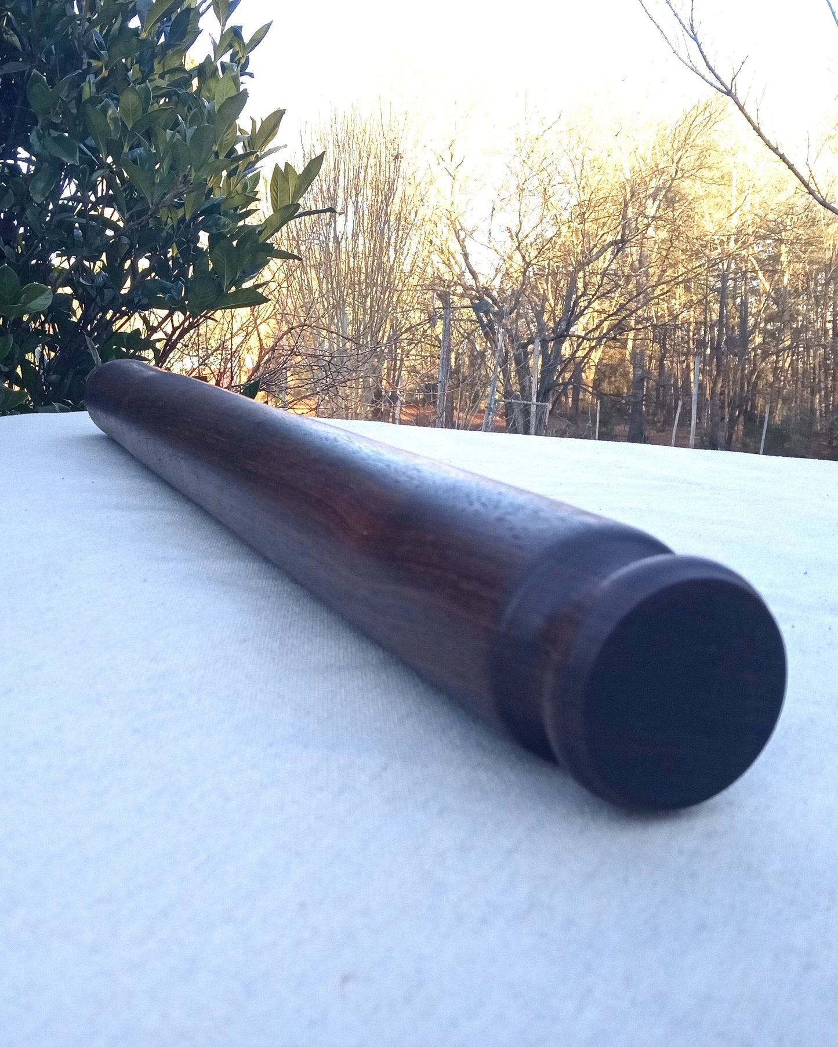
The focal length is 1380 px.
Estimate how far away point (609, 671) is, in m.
0.359
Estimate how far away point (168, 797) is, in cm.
39.1
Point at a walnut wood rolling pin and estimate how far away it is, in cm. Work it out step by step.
Position in the image: (485, 585)
Opposite edges: (92, 381), (768, 737)
Size in the image = sqrt((768 - 92)^2 + (737 - 381)^2) = 764 px
Physical size ≈ 22.0 cm
Depth = focal length * physical size / size in the image = 1380 * 22.0 / 764 = 39.7 cm
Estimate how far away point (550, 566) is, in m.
0.386
